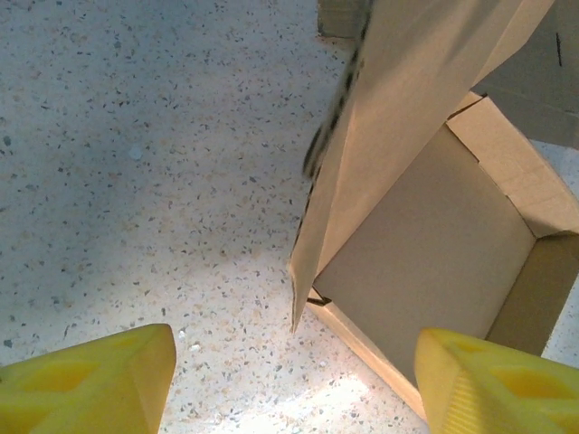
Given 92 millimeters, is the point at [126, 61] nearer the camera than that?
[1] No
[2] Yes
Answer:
1
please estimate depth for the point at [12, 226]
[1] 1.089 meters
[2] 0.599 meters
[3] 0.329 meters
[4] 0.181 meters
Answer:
4
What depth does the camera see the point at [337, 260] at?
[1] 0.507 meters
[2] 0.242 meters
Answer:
2
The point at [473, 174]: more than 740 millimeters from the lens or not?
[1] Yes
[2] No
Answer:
2
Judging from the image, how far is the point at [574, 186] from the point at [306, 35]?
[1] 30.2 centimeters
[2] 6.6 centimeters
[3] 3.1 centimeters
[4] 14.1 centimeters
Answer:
1
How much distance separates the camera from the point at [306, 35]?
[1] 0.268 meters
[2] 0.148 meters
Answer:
1
